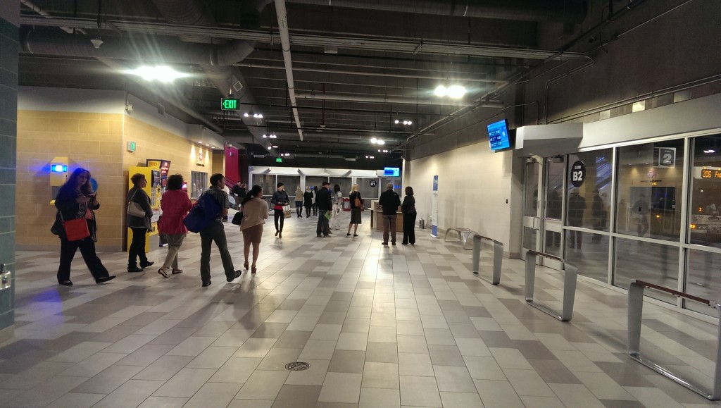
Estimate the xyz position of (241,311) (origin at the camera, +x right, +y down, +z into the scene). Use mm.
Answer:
(-1414, 1268, 4652)

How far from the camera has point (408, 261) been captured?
8258 millimetres

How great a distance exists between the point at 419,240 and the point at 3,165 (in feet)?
32.5

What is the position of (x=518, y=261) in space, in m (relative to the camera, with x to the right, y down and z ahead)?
(3.52, 1.27, 8.75)

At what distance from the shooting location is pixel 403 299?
17.6 ft

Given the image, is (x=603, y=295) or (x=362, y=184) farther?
(x=362, y=184)

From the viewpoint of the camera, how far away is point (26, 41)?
631 cm

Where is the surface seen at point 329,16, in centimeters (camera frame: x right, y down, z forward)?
(-58, -345, 724)

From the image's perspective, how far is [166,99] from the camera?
10.1 metres

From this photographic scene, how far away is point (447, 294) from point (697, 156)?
366cm

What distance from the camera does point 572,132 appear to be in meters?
6.82

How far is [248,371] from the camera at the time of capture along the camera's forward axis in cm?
312

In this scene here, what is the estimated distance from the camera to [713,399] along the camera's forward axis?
114 inches

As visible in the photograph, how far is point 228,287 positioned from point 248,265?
138 cm

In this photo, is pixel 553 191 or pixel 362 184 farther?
pixel 362 184

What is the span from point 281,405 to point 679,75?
596 cm

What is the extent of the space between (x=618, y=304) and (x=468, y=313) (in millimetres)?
2338

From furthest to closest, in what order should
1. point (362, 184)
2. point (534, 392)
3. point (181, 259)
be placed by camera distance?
point (362, 184)
point (181, 259)
point (534, 392)

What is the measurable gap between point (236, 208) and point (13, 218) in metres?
18.3

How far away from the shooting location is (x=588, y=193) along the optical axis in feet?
23.3

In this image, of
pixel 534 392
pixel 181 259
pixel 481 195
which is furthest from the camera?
pixel 481 195

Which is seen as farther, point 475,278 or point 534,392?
point 475,278

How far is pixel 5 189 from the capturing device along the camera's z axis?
11.5 feet
